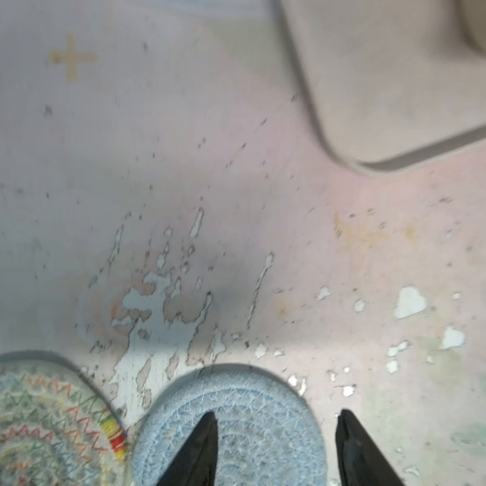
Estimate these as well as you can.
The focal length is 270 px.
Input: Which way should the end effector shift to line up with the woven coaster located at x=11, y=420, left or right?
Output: left
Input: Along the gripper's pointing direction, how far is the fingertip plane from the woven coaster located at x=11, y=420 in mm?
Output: about 32 millimeters
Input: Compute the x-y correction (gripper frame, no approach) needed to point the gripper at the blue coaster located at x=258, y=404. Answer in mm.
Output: left 9 millimeters, down 49 millimeters
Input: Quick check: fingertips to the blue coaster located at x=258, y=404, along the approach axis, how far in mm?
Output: about 44 millimeters
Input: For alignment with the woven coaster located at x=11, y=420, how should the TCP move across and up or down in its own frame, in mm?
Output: left 136 millimeters, down 43 millimeters
